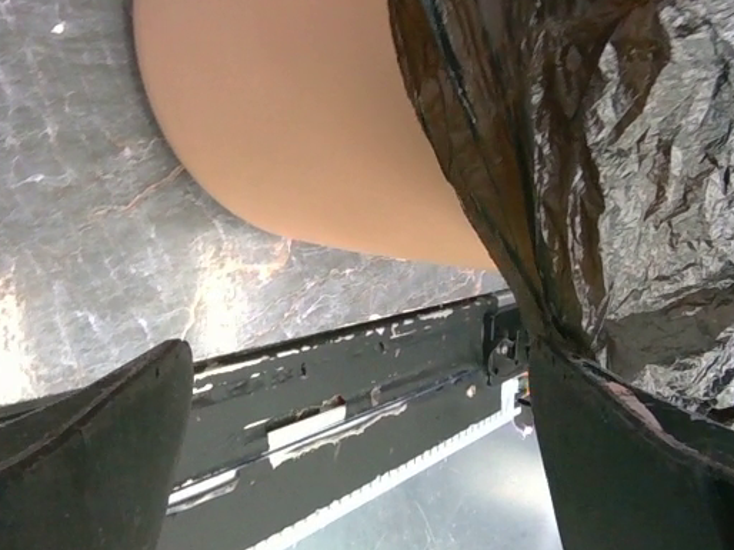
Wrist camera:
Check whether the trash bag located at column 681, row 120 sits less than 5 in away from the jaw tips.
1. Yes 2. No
1. Yes
